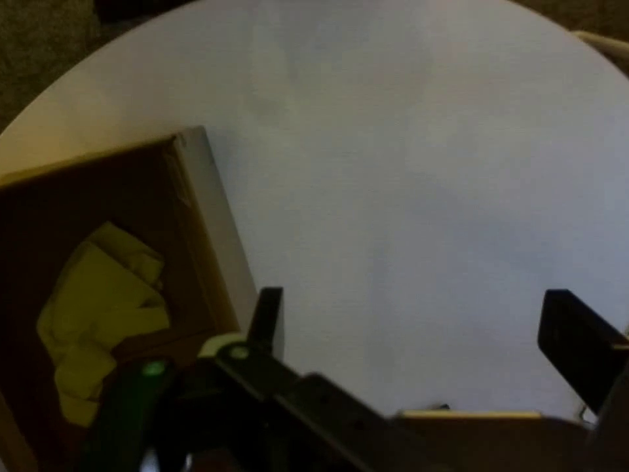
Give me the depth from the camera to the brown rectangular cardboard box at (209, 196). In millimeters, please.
~591 millimeters.

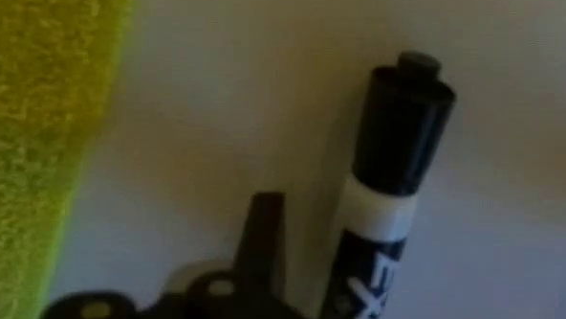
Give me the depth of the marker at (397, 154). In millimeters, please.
~150 millimeters.

